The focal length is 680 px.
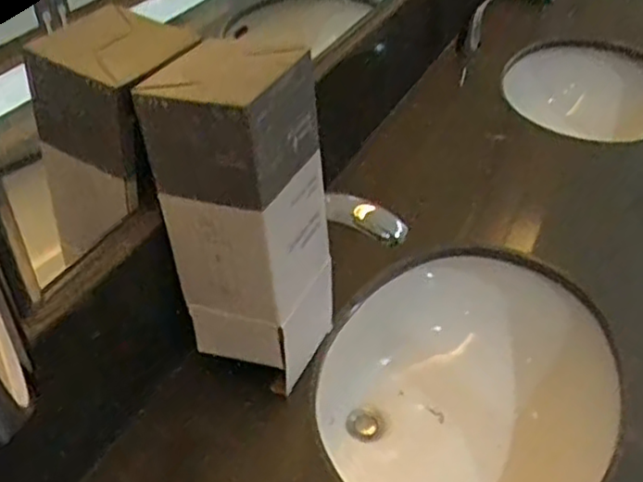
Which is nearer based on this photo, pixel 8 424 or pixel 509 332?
pixel 8 424

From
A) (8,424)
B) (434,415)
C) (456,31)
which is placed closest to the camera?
(8,424)

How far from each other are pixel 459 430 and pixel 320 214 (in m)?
0.416

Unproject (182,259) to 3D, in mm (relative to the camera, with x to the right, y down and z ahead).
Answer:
(-134, 18, 661)

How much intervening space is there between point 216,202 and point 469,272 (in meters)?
0.510

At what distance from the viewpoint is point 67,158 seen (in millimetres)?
658

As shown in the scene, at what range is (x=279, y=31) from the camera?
170.3 cm

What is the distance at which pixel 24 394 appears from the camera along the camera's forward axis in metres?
0.431

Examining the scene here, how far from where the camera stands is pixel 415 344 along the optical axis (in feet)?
3.416

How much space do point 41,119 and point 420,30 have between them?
848 millimetres

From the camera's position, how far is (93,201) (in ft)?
2.217

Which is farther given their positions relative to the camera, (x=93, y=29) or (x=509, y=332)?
(x=509, y=332)

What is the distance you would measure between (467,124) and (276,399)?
826 mm

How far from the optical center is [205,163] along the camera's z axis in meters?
0.571

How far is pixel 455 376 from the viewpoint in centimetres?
98.3

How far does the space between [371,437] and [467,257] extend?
0.960ft

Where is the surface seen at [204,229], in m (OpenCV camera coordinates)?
(-0.108, -0.011, 0.626)

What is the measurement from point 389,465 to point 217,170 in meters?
0.543

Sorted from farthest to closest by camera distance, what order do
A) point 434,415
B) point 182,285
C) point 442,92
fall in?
point 442,92 > point 434,415 > point 182,285

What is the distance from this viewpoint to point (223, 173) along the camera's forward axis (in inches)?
22.41

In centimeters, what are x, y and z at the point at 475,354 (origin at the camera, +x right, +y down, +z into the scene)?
(22.4, 16.5, 98.9)

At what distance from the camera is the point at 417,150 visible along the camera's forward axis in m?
1.558

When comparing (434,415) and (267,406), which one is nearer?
(267,406)
